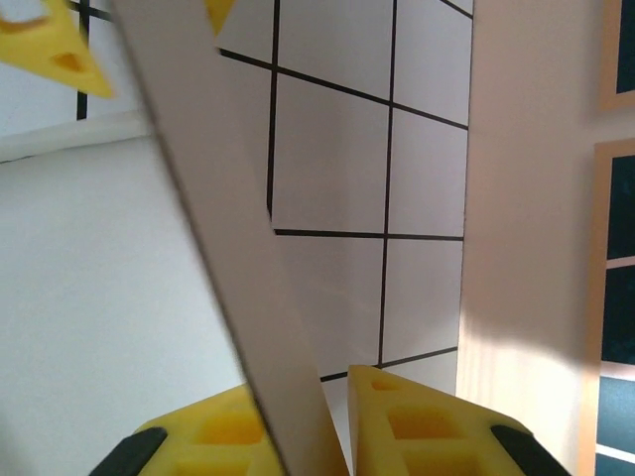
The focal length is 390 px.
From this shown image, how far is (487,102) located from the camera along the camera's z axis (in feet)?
1.110

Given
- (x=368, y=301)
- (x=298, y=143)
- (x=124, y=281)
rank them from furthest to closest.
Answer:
(x=368, y=301), (x=298, y=143), (x=124, y=281)

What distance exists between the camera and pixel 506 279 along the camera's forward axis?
1.054ft

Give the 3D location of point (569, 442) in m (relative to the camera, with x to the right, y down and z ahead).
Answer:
(0.182, 0.145, 0.280)

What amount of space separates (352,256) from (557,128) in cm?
18.3

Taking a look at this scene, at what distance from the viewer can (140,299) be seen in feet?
0.653

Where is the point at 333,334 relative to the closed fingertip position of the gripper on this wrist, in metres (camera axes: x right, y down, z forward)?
(0.009, 0.030, 0.180)

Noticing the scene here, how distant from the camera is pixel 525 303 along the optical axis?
309mm

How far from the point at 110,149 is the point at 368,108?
0.572 feet

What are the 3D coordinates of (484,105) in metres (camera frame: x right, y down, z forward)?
(0.146, -0.119, 0.340)

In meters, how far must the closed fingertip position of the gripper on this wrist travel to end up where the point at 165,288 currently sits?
0.140

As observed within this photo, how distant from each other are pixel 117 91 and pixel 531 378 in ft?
1.113

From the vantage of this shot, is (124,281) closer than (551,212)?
Yes

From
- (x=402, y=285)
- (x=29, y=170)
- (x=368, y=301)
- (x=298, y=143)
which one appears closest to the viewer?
(x=29, y=170)

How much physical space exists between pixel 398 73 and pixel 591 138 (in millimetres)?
145

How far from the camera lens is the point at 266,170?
238 millimetres

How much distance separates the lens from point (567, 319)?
0.930ft

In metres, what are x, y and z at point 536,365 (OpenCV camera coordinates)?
(0.170, 0.095, 0.301)

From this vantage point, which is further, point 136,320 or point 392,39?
point 392,39

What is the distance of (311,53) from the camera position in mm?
253

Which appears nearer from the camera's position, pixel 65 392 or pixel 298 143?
pixel 65 392

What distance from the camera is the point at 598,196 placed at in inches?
10.60

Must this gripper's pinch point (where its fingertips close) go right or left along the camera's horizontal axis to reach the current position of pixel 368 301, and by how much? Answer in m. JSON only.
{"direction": "right", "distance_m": 0.036}

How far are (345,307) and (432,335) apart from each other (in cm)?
10.2

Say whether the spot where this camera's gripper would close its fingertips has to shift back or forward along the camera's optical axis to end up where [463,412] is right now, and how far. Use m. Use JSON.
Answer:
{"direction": "back", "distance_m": 0.026}

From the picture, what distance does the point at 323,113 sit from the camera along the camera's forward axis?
26.0 cm

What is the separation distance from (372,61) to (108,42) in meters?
0.174
